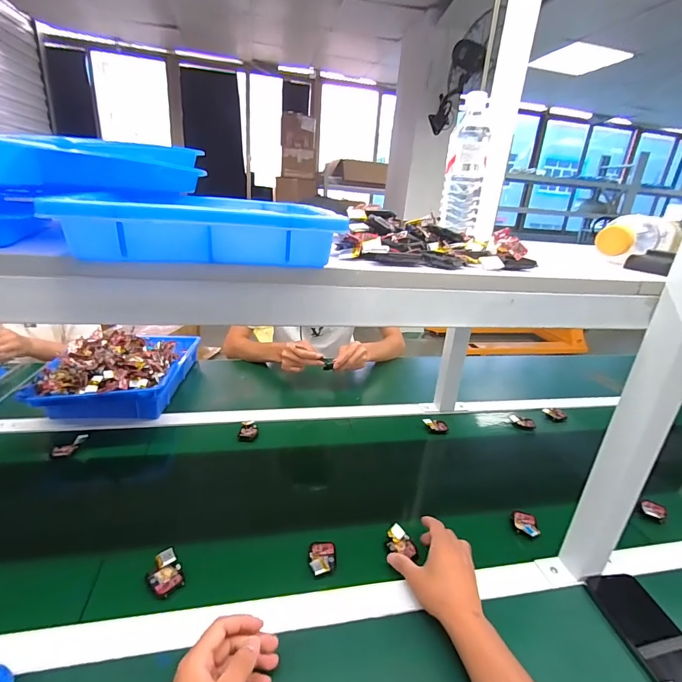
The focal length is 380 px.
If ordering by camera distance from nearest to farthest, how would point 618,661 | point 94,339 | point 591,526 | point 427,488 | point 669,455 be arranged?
1. point 618,661
2. point 591,526
3. point 94,339
4. point 427,488
5. point 669,455

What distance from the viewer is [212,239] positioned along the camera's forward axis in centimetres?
29.2

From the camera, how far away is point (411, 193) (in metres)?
2.59

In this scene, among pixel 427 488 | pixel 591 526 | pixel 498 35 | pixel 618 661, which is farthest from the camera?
pixel 427 488

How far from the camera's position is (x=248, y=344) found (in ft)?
3.49

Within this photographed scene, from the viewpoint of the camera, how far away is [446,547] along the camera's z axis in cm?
48.2

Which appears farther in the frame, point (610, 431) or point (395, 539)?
point (395, 539)

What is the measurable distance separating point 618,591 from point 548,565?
86 mm

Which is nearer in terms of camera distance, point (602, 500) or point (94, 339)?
point (602, 500)

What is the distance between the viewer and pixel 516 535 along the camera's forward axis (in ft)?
1.99

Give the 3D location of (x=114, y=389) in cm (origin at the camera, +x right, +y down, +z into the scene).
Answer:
(-42.3, 9.1, 70.4)

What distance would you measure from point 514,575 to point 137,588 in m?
0.50

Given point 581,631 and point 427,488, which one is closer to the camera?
point 581,631

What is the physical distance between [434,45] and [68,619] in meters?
2.82

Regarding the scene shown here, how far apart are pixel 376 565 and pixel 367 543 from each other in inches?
1.43

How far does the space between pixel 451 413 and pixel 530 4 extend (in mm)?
782

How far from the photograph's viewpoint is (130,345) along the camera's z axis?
84.8 cm

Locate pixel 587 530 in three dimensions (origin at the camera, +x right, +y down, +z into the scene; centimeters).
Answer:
(33.3, 25.6, 50.8)

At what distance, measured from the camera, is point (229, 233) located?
294 millimetres

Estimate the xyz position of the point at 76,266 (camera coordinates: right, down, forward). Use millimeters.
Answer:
(-210, -59, 299)

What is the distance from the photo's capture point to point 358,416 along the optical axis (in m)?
0.85

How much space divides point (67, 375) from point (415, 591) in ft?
2.28

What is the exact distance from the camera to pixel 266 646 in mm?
389
